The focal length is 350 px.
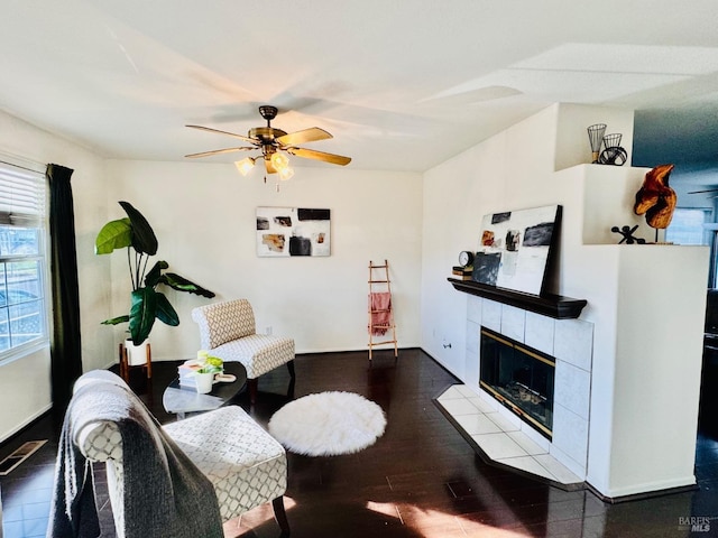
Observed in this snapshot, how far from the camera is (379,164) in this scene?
177 inches

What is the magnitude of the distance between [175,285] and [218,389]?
2060mm

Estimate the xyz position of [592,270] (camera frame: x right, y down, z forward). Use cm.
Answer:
(153, 1, 226)

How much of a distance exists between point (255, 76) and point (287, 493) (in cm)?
262

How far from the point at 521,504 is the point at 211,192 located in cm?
448

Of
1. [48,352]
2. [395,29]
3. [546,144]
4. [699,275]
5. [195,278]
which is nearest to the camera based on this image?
[395,29]

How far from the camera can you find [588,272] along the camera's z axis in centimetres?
230

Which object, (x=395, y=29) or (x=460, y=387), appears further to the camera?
(x=460, y=387)

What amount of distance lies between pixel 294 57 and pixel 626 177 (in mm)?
2311

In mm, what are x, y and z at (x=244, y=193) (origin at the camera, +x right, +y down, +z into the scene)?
(-1516, -998, 4566)

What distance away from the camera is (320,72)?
210 centimetres

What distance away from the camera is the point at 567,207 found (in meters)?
2.46

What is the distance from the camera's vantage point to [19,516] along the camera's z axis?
198 centimetres

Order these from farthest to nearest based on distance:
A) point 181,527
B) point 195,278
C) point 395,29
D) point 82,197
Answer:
1. point 195,278
2. point 82,197
3. point 395,29
4. point 181,527

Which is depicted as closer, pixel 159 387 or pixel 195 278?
pixel 159 387

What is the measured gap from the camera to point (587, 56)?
1899mm

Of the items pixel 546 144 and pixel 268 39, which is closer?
pixel 268 39

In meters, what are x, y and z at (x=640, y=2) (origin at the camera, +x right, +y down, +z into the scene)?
(1.20, -1.14, 1.48)

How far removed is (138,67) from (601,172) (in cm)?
301

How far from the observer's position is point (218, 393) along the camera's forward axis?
8.23 ft

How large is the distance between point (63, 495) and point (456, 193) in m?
4.02

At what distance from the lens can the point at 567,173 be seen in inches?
96.4

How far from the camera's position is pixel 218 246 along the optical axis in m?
4.55
